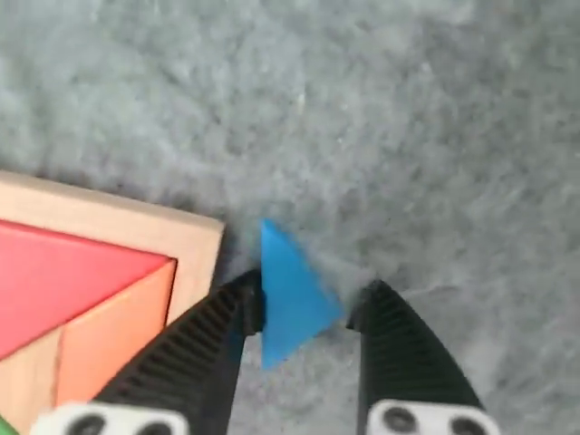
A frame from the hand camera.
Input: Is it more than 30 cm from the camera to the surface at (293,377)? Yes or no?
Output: No.
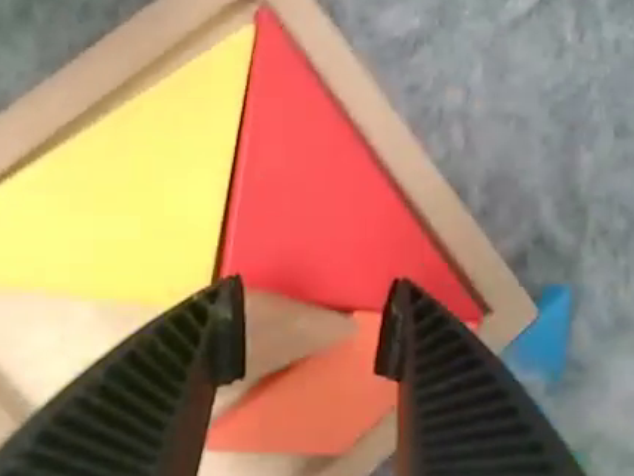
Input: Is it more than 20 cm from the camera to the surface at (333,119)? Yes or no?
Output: No.
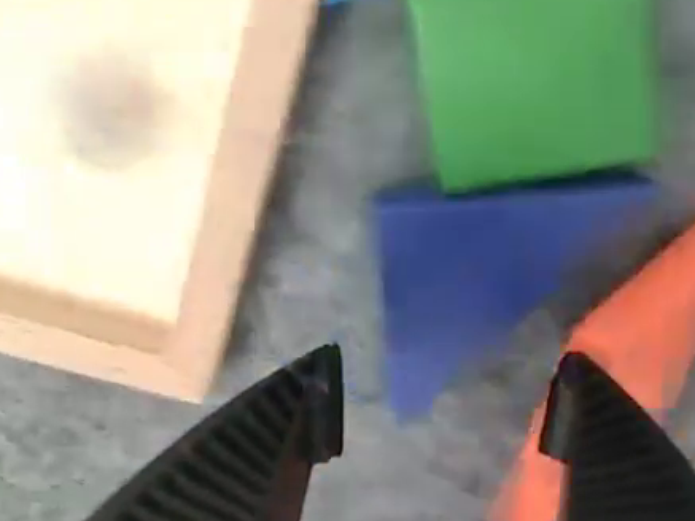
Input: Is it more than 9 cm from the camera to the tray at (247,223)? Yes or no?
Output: Yes.
